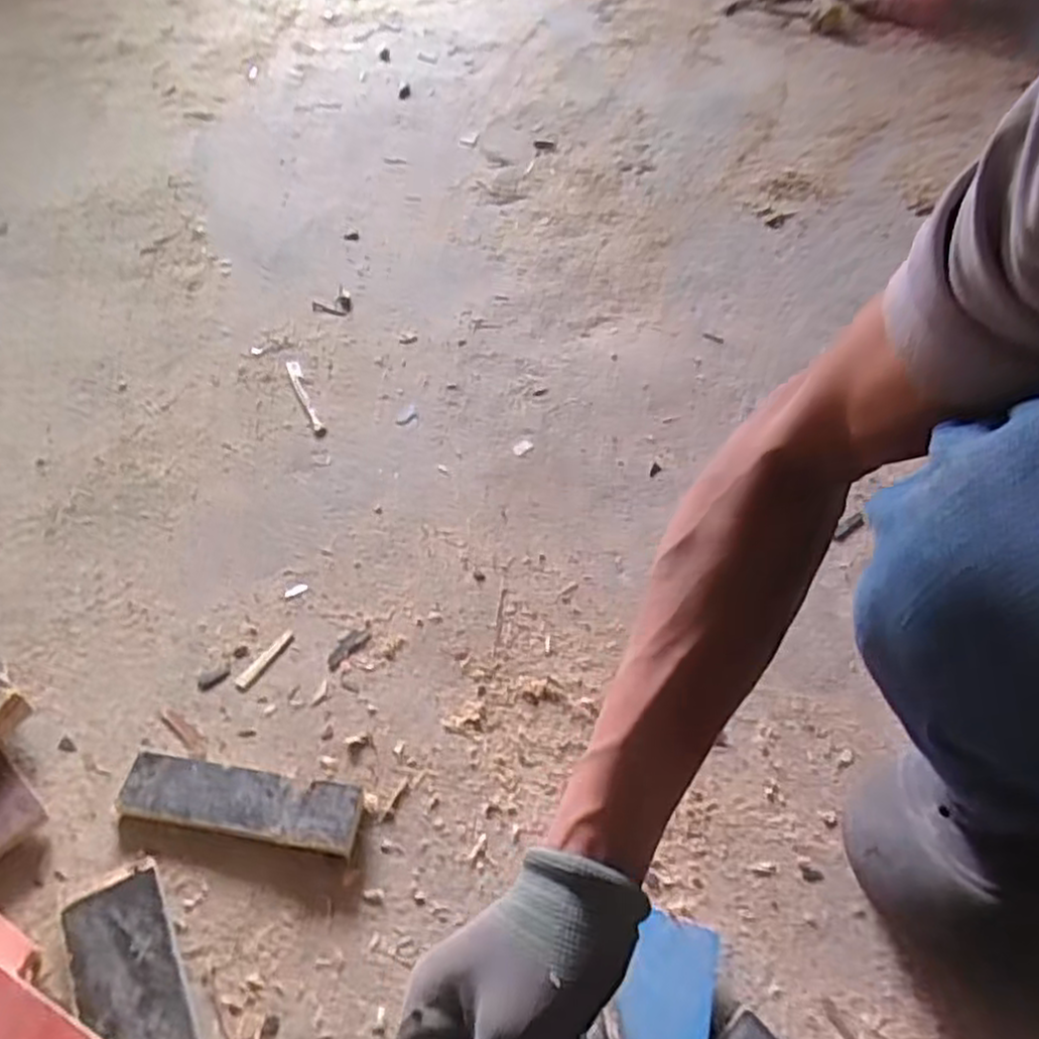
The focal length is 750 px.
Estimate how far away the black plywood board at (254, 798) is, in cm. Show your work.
Endpoints: (123, 782), (360, 825)
Physical size ~ 17.0 cm
Apparent size = sqrt((360 - 123)**2 + (825 - 782)**2) = 241 px
Distance = focal length * physical size / apparent size = 750 * 17.0 / 241 = 52.9 cm
